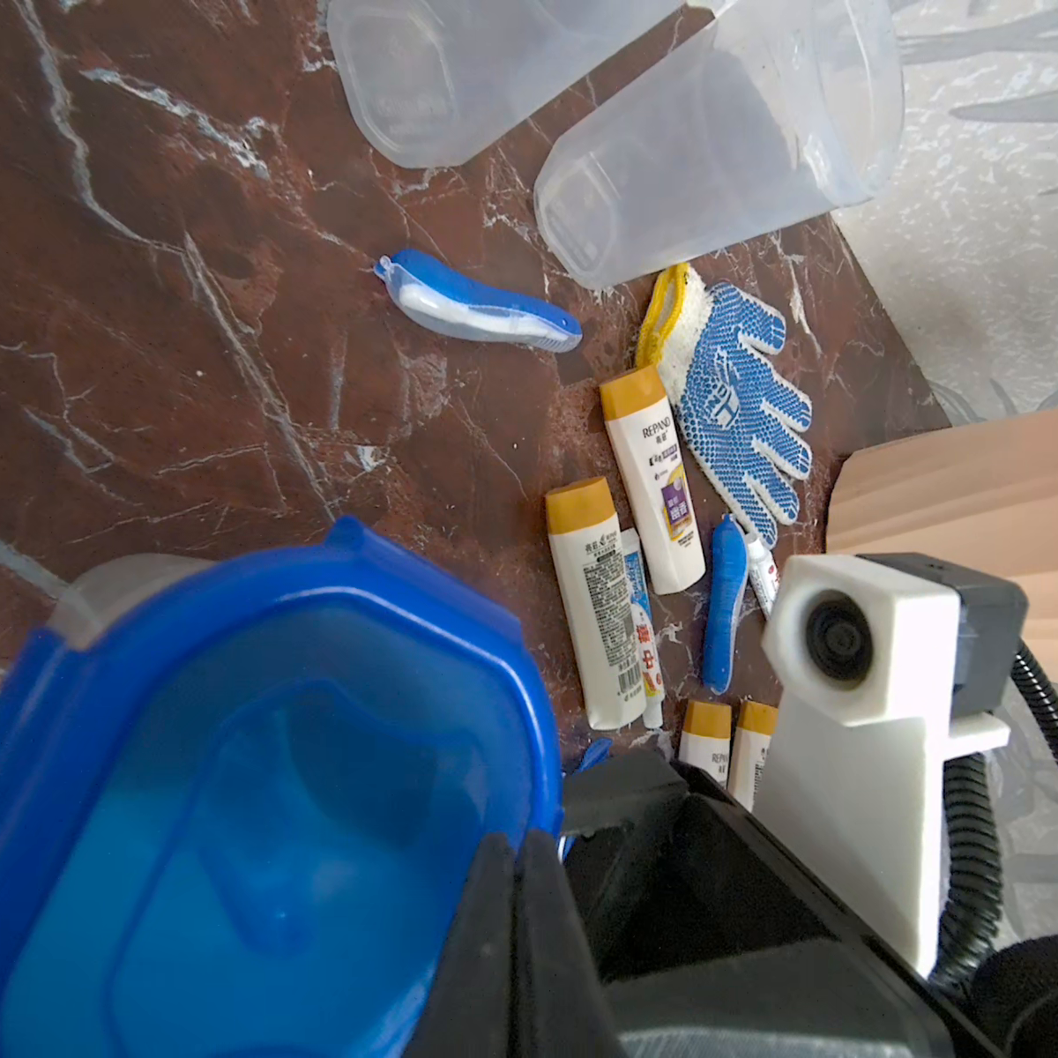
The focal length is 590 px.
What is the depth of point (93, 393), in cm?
18.2
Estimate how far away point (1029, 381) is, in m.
0.689
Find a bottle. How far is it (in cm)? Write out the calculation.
Pixel: (584, 534)
Endpoints: (574, 483), (622, 725)
Apparent size = sqrt((622 - 574)^2 + (725 - 483)^2) = 247 px
Physical size ≈ 11.8 cm
Distance = focal length * physical size / apparent size = 590 * 11.8 / 247 = 28.2 cm
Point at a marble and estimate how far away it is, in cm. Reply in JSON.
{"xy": [44, 343], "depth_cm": 17.4}
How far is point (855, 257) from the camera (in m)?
0.570
